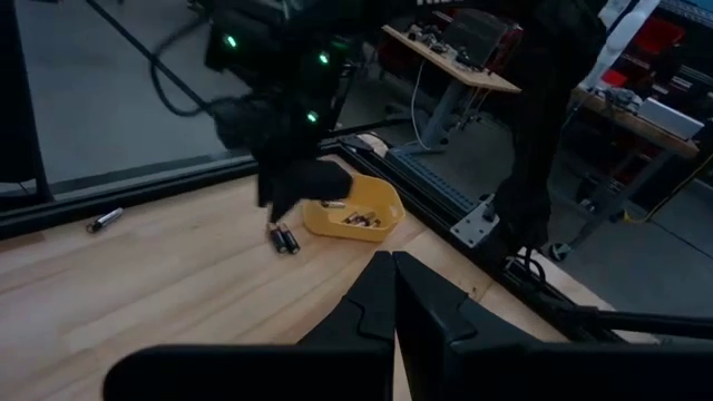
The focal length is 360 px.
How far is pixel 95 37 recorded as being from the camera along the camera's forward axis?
2.54 m

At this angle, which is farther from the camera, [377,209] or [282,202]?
[377,209]

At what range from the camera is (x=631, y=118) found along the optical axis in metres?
1.94

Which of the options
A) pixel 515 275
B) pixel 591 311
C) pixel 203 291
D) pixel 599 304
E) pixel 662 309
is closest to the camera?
pixel 203 291

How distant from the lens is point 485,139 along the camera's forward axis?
145.99 inches

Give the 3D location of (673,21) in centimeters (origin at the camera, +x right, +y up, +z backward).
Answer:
(268.2, 155.1, -304.7)

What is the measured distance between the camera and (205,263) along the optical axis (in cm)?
42.7

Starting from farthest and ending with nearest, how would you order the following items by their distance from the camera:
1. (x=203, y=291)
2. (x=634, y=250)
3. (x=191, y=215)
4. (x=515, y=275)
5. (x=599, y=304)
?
(x=634, y=250)
(x=599, y=304)
(x=515, y=275)
(x=191, y=215)
(x=203, y=291)

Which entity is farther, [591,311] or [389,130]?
[389,130]

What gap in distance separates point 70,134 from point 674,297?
3929 mm

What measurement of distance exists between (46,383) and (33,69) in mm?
2482

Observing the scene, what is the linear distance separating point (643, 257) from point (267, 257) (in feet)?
11.55

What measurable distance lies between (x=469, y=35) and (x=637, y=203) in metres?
2.35

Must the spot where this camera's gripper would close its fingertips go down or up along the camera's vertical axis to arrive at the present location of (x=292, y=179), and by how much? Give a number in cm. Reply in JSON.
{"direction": "up", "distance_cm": 4.1}

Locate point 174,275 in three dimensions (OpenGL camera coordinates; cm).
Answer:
(-20.6, -8.0, -40.1)

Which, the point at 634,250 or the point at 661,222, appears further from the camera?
the point at 661,222

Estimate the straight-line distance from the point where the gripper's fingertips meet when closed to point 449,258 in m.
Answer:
0.53

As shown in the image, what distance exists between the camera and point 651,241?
129.38 inches

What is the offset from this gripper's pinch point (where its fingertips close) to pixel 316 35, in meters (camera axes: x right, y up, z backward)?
(-0.048, 0.171, -0.214)

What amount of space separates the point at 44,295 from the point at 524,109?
22.33 inches

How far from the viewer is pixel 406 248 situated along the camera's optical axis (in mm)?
588

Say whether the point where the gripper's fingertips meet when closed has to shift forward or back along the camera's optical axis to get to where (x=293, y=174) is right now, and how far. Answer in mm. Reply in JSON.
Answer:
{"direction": "forward", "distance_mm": 230}

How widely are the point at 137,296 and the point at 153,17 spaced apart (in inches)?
145.14

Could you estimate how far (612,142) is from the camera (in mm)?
3068

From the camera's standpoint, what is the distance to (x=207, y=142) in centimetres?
206.1

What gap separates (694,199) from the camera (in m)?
4.56

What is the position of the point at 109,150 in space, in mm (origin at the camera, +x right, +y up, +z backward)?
(-1201, 255, -1723)
